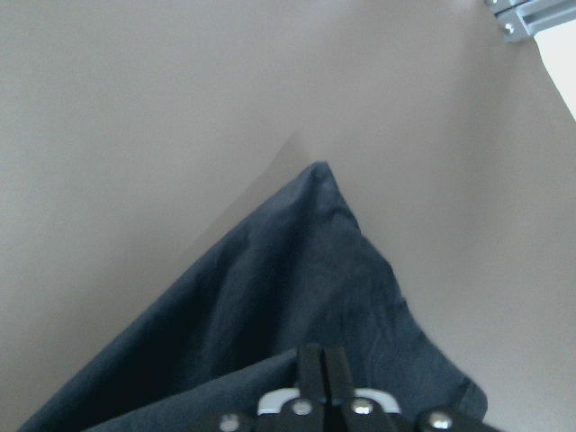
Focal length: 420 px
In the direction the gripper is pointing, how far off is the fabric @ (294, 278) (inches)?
4.7 inches
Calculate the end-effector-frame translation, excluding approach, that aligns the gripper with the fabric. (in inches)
left: 0.4 inches, up: 0.2 inches
